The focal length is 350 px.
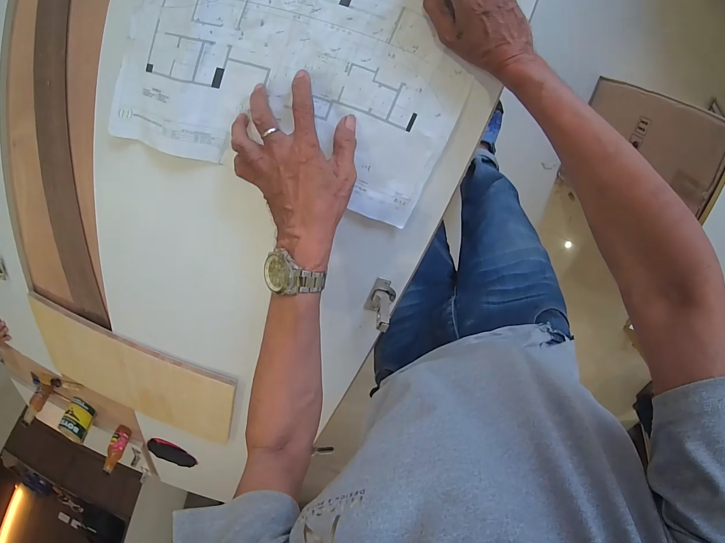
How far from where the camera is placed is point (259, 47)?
320mm

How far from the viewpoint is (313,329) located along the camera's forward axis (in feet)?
1.189

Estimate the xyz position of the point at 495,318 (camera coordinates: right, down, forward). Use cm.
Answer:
(20.9, 7.4, 52.4)

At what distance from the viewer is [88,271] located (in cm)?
52.9

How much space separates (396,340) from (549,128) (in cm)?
42.2

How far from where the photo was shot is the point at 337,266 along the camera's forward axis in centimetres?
49.3

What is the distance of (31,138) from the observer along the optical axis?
37.6 cm

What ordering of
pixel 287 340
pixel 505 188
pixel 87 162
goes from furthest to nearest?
pixel 505 188 → pixel 87 162 → pixel 287 340

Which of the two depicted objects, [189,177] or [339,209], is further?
[189,177]

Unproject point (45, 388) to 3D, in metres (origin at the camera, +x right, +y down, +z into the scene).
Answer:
(-1.083, 0.414, 0.789)

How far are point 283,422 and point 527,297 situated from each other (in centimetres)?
42.0

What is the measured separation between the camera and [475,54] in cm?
28.7

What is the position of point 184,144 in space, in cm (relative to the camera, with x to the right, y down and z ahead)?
(-21.6, -15.6, 37.1)

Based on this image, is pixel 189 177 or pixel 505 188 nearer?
pixel 189 177

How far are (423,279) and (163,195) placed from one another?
486mm

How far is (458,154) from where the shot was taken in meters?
0.389

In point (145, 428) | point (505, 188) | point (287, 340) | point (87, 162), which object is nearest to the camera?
point (287, 340)

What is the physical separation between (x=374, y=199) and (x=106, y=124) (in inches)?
15.02

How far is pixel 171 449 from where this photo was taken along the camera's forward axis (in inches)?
36.01

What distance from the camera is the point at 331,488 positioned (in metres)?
0.246

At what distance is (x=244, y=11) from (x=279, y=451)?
493mm

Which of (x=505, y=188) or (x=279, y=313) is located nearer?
(x=279, y=313)

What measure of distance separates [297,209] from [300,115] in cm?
9.6
